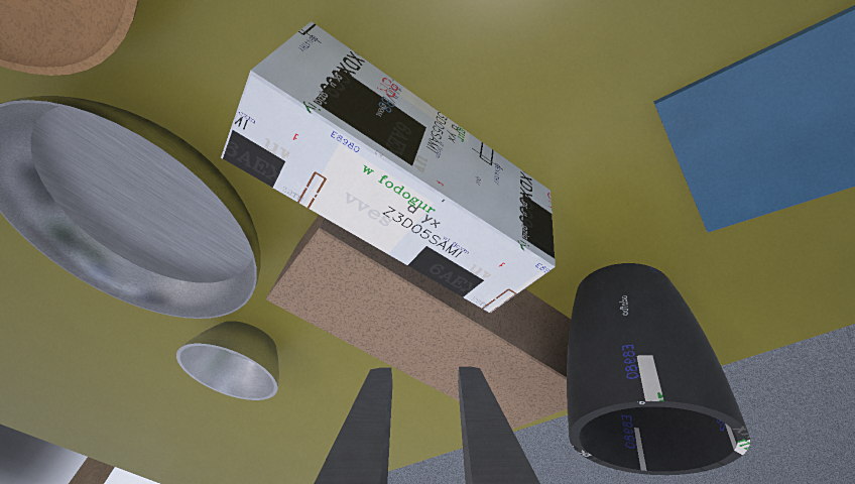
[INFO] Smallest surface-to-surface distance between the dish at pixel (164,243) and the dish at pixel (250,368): 22 millimetres
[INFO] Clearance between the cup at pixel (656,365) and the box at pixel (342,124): 42 millimetres
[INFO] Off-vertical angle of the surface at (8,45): 47°
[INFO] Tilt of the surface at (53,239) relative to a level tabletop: 68°
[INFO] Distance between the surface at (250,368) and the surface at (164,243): 123 millimetres
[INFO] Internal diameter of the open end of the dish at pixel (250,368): 65 millimetres
